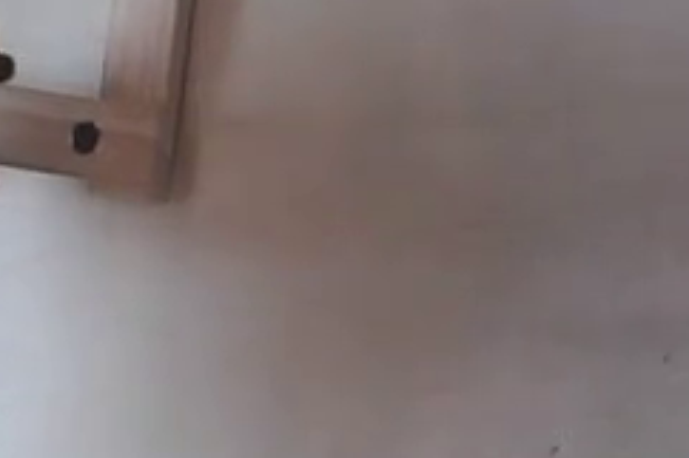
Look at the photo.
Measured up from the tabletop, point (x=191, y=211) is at 0cm.
